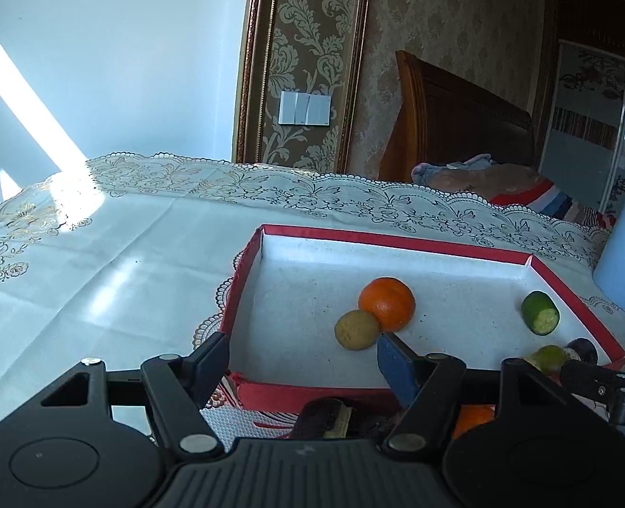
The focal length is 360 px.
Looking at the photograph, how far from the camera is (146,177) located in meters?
0.534

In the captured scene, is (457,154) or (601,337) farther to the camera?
(457,154)

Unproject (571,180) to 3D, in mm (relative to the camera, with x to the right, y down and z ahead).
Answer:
(2651, -740, 2871)

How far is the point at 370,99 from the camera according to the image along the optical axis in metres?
1.147

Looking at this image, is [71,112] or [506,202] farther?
[506,202]

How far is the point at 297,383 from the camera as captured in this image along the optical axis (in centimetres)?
21.1

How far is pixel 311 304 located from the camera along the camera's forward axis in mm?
290

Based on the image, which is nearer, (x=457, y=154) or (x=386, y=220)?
(x=386, y=220)

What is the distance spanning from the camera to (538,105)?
232.4 cm

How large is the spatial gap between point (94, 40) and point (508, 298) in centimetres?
88.9

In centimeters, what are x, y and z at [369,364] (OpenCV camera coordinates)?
(4.0, 7.6, 23.4)

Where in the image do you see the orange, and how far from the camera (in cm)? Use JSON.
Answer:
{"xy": [386, 296], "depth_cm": 25.7}

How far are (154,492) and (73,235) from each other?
376 millimetres

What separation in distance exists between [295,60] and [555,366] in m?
0.897

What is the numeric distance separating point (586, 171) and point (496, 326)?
12.057 ft

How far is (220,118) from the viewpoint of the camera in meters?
0.822

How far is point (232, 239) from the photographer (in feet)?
1.218

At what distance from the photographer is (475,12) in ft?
4.429
